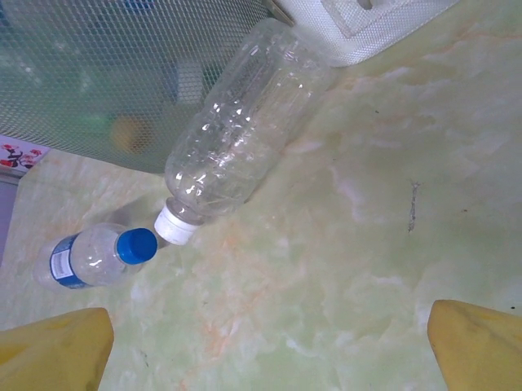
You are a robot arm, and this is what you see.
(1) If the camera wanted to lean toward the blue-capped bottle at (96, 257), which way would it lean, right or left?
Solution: Left
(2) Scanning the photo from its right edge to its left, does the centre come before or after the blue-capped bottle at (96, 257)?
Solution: Before
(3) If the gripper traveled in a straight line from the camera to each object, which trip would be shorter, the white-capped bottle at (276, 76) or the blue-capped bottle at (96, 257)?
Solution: The white-capped bottle
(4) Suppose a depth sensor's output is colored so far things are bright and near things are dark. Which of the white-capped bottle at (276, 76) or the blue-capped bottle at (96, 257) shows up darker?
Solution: The white-capped bottle
